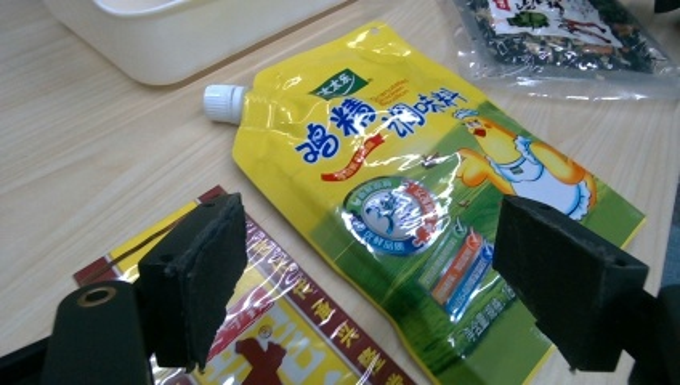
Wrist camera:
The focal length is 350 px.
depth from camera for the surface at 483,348 12 centimetres from the camera.
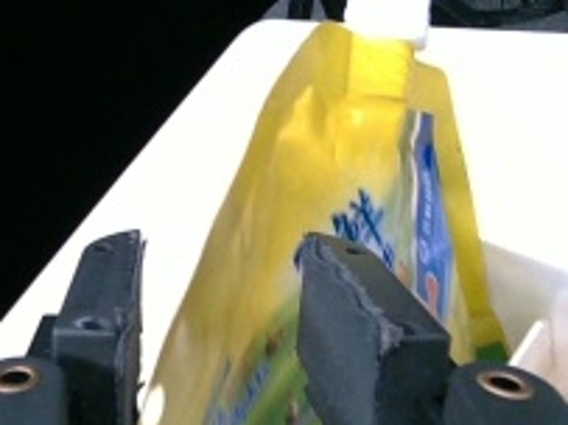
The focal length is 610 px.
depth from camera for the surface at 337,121 15 centimetres from the camera.
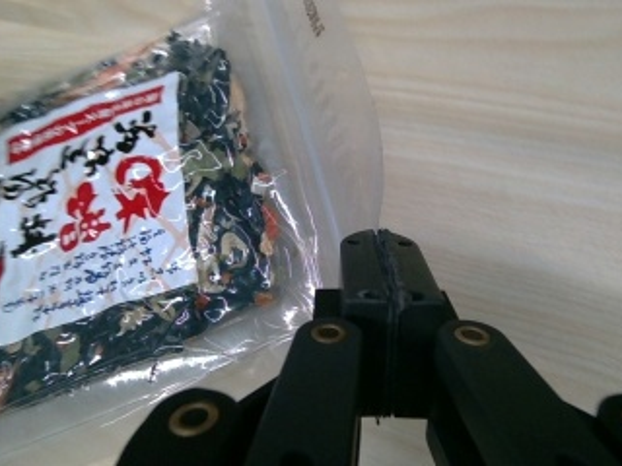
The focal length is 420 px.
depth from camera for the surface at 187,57 19 centimetres from the camera.
